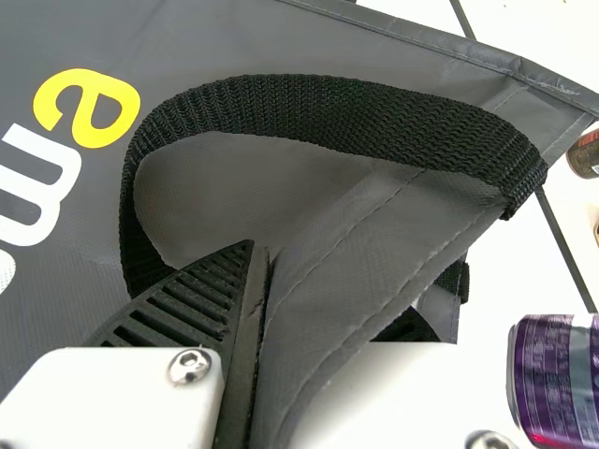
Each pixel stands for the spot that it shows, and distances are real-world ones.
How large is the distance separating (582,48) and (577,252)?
1.104ft

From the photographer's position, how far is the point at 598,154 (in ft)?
1.535

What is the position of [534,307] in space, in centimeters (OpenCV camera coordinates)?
(27.9, 10.5, 42.8)

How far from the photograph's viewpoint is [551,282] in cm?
44.4

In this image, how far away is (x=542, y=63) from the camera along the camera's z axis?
53.1 centimetres

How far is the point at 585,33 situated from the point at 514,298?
0.467 meters

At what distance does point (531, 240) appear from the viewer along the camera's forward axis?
1.471ft

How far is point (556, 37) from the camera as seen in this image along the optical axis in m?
0.555

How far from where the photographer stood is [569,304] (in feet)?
1.455

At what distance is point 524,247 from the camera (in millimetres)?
443

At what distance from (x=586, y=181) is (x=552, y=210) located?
0.267ft

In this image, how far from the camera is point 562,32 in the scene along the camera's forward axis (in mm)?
562

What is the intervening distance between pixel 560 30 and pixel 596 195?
0.883 ft

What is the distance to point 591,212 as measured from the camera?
48.8 centimetres

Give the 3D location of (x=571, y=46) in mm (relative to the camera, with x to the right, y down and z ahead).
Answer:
(421, -267, 560)

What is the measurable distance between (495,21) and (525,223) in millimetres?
299

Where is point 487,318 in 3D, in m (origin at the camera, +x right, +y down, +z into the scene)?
(0.210, 0.112, 0.406)
